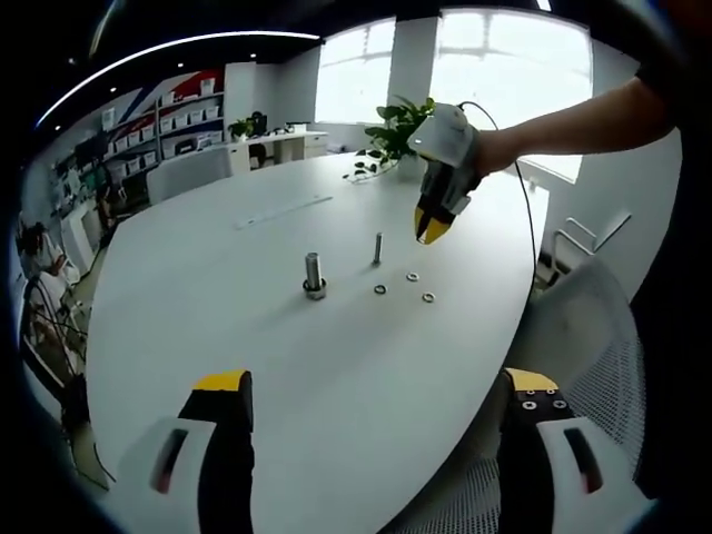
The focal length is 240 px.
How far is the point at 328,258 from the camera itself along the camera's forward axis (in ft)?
1.340

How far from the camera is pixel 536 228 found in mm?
639

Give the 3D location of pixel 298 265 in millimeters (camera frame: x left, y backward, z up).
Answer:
(119, -389, 12)

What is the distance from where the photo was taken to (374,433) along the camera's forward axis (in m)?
0.185

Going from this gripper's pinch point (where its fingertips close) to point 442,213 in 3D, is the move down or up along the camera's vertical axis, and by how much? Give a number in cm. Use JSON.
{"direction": "up", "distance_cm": 14.0}

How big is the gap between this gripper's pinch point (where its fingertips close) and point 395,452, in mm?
121

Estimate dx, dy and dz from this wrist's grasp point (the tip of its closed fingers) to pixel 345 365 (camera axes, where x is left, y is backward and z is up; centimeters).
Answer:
(2.9, -13.1, -4.5)

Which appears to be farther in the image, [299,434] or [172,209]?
[172,209]

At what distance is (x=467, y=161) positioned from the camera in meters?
0.252

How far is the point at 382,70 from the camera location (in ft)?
7.393

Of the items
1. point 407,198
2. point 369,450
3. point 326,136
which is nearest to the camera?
point 369,450

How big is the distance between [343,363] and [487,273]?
1.037 feet

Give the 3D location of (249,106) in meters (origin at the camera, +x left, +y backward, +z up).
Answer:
(2.285, -3.261, 3.197)

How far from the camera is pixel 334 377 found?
0.233 meters

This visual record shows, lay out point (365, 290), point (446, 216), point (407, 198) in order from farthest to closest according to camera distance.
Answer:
point (407, 198) → point (365, 290) → point (446, 216)

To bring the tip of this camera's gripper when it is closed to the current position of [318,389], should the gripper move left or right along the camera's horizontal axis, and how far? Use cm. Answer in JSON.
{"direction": "left", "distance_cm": 5.5}

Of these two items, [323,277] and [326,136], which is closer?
[323,277]

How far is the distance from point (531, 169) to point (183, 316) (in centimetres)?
262.6

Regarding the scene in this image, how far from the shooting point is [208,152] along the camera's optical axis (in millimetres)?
818

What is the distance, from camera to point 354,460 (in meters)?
0.162

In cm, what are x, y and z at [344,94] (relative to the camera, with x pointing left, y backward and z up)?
(36.1, -275.6, 265.4)

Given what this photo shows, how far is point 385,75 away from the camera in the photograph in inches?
89.19

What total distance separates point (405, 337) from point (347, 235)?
0.269 meters

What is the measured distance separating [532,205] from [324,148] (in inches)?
109.28

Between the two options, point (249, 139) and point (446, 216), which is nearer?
point (446, 216)

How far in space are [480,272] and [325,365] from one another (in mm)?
322

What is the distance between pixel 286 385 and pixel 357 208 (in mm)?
484
